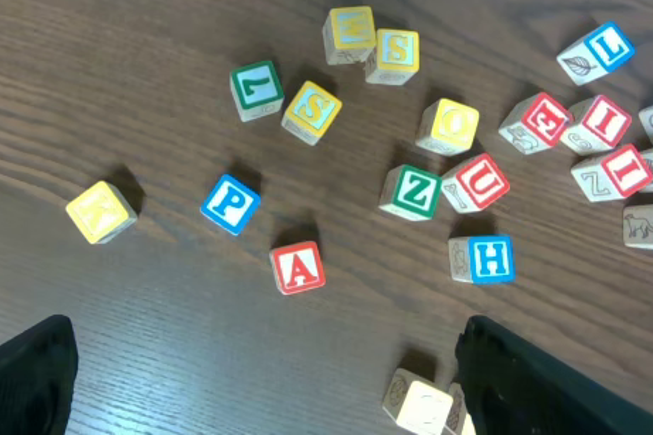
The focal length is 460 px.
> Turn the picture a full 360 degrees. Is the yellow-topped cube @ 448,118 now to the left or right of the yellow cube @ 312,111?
Right.
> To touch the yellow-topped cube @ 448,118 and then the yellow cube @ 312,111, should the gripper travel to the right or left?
Left.
